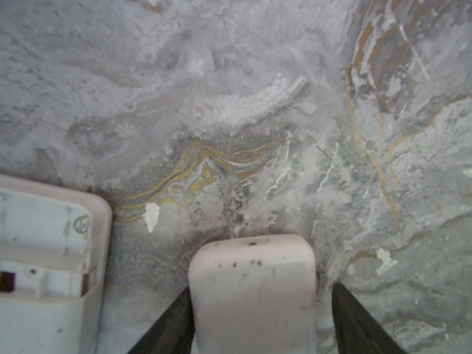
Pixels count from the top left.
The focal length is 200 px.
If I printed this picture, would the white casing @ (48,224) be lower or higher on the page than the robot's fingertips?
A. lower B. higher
B

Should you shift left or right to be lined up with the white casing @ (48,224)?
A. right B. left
B

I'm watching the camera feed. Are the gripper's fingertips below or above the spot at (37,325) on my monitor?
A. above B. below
A

